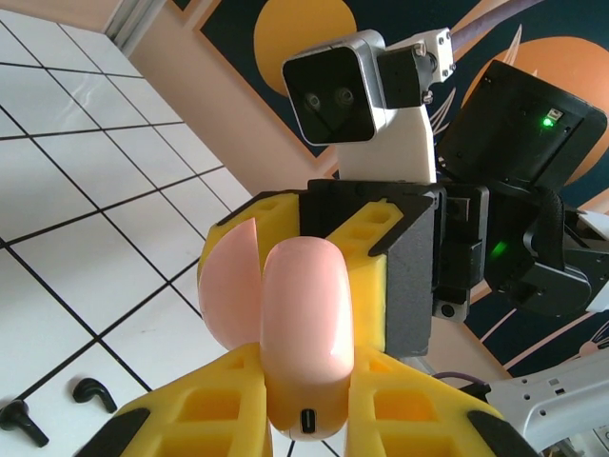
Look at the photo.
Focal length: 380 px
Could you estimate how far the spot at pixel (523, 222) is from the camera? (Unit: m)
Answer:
Approx. 0.211 metres
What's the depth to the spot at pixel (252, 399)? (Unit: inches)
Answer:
Approx. 2.7 inches
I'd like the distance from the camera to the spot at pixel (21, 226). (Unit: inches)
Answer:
Approx. 12.0 inches
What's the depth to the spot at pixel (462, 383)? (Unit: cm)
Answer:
Approx. 72.4 centimetres
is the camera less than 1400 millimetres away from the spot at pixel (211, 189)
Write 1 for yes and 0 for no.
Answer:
1
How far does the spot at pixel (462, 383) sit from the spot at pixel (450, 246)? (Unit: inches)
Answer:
Approx. 26.8 inches
